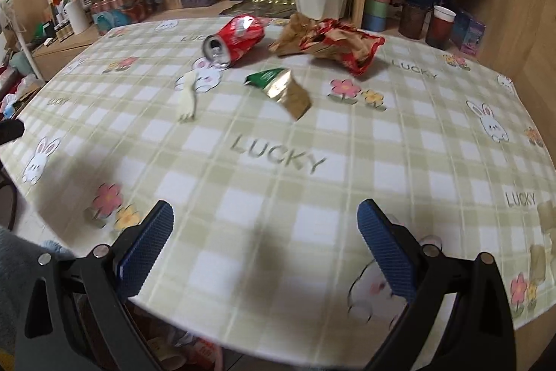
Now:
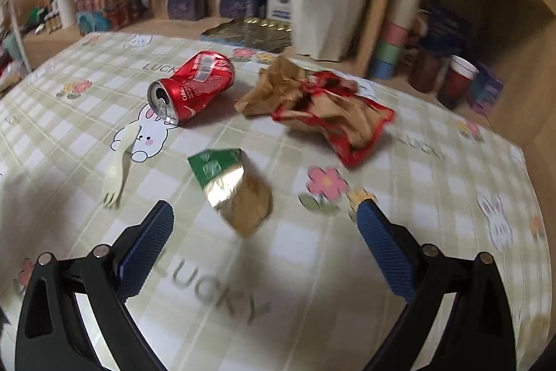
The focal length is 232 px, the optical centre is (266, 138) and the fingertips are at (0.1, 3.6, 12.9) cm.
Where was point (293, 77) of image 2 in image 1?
[308, 24]
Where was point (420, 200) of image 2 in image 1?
[417, 99]
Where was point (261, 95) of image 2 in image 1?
[287, 38]
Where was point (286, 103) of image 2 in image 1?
[307, 39]
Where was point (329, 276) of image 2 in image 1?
[361, 138]
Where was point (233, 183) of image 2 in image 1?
[285, 80]
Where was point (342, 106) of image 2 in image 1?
[346, 35]
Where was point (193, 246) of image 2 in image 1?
[261, 129]
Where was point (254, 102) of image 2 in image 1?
[283, 44]
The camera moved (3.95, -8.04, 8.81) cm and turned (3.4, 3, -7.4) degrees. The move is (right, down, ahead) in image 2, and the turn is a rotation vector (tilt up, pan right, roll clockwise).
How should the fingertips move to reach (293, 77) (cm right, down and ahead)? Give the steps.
In image 1: (308, 24)
Lens distortion: too large to triangulate
Estimated depth ≈ 25.8 cm
Right of the camera ≈ 3.1 cm
Down from the camera ≈ -7.0 cm
From the fingertips = (right, down, depth) - fingertips = (3.1, -7.0, 25.8) - (0.1, 3.6, 12.9) = (3.0, -10.6, 12.9) cm
Would closing now pinch that exact spot? no
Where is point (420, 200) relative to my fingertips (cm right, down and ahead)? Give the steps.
In image 1: (417, 99)
Lens distortion: too large to triangulate
Estimated depth ≈ 20.7 cm
Right of the camera ≈ 16.9 cm
Down from the camera ≈ 6.8 cm
From the fingertips = (right, down, depth) - fingertips = (16.9, 6.8, 20.7) - (0.1, 3.6, 12.9) = (16.8, 3.2, 7.8) cm
Would closing now pinch that exact spot? no
